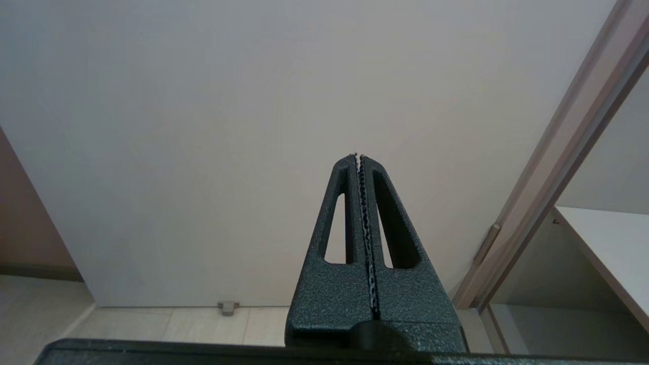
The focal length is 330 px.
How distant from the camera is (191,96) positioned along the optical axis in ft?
1.630

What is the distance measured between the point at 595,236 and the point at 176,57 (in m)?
0.766

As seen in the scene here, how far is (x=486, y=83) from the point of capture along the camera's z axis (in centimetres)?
50.4

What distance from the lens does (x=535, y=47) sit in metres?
0.473

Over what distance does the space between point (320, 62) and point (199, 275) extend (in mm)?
565

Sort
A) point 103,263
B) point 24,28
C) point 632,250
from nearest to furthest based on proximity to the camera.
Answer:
1. point 24,28
2. point 632,250
3. point 103,263

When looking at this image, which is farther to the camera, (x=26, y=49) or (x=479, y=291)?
(x=479, y=291)

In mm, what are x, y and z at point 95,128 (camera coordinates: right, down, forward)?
(-370, -91, 521)

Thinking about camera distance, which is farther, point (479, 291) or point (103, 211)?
point (479, 291)

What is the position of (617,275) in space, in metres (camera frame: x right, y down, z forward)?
(0.462, 0.143, 0.500)

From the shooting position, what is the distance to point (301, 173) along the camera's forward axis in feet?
1.955

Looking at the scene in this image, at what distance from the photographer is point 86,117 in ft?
1.668

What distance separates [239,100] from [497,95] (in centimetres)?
41.2

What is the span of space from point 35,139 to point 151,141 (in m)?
0.185

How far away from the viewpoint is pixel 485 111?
535mm

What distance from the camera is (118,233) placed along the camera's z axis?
2.167ft

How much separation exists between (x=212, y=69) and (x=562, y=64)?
530mm

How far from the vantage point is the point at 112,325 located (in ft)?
2.545

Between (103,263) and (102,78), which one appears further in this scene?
(103,263)

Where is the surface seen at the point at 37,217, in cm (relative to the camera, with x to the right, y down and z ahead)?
(-68.0, 7.8, 76.4)

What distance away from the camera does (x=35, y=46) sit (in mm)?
445

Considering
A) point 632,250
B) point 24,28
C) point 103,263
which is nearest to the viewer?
point 24,28

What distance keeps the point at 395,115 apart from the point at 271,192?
10.59 inches
